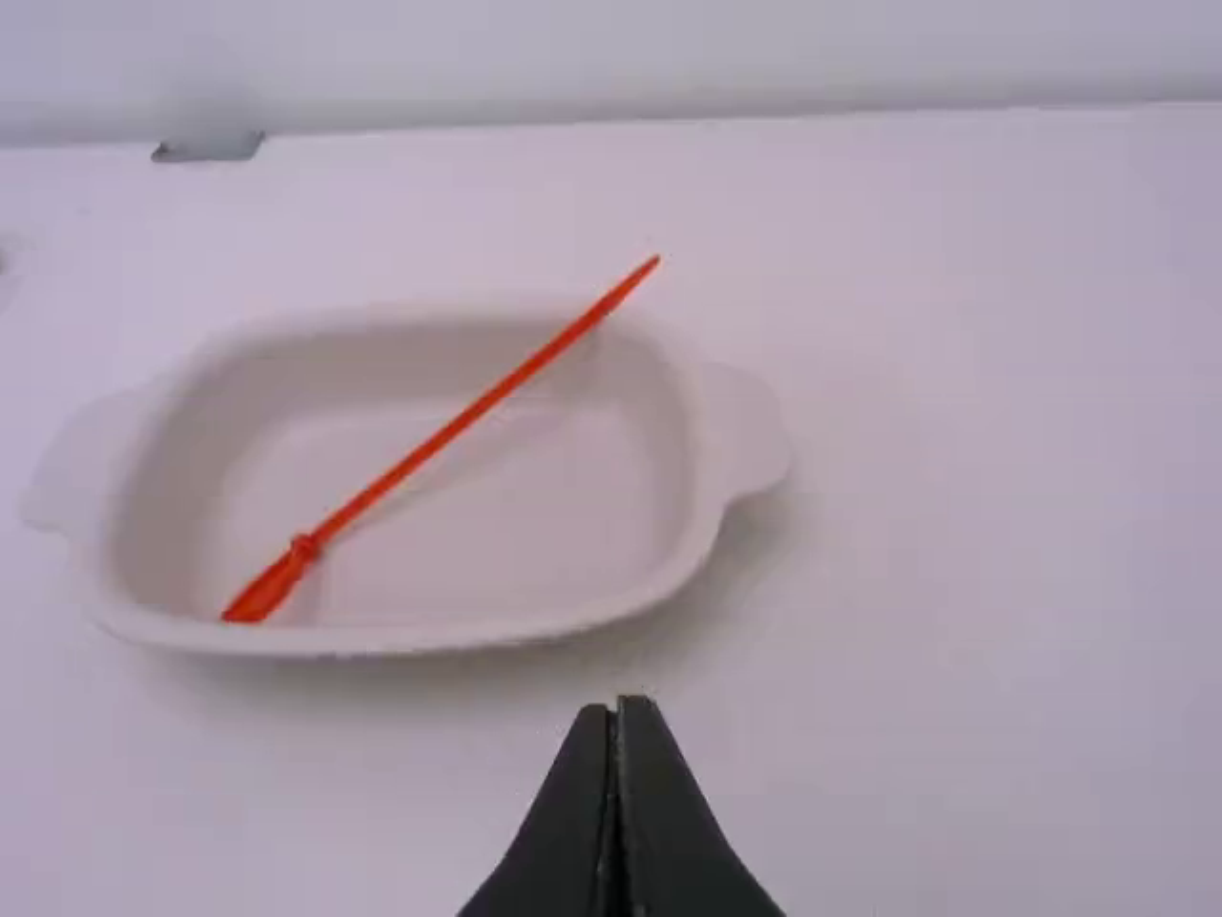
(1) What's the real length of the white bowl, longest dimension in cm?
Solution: 23.3 cm
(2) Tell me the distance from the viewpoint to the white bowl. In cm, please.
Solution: 27.2 cm
